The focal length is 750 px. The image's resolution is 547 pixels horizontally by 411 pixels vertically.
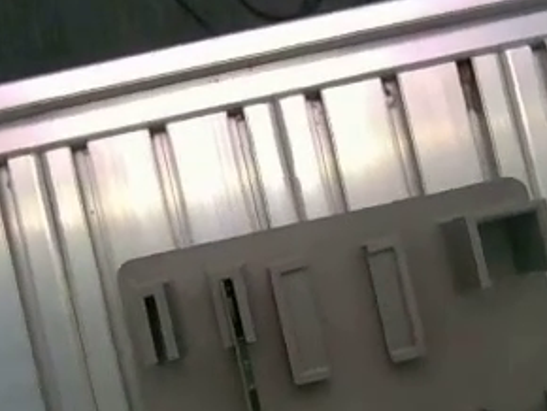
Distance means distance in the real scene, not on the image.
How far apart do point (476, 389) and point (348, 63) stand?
0.174 meters

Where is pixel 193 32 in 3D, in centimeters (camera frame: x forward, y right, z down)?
(123.0, -13.0, -27.9)

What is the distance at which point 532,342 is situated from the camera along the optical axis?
366 millimetres

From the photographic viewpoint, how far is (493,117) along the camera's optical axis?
0.383 m

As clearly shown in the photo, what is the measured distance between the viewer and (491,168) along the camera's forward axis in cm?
38.4

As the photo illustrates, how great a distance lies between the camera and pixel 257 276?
0.360 meters

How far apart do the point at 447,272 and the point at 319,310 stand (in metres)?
0.066

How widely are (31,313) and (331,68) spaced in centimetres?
19.3

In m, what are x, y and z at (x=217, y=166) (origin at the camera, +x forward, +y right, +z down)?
(0.375, -0.028, -0.019)

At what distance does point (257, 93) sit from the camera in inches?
14.89

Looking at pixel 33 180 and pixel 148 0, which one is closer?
pixel 33 180

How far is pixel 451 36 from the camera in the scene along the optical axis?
0.385m

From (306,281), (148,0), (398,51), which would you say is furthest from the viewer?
(148,0)

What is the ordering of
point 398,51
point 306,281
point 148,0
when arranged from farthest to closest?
point 148,0 → point 398,51 → point 306,281

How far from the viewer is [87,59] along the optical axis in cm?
121.9

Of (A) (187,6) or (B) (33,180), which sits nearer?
(B) (33,180)

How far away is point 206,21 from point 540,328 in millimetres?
967

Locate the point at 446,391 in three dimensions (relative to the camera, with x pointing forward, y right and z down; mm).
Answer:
(361, 84, 91)

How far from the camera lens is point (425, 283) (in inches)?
14.39

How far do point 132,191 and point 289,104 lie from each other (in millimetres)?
89

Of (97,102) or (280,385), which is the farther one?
(97,102)

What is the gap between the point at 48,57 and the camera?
1.214 meters

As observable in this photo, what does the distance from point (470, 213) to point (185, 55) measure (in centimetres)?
15.9
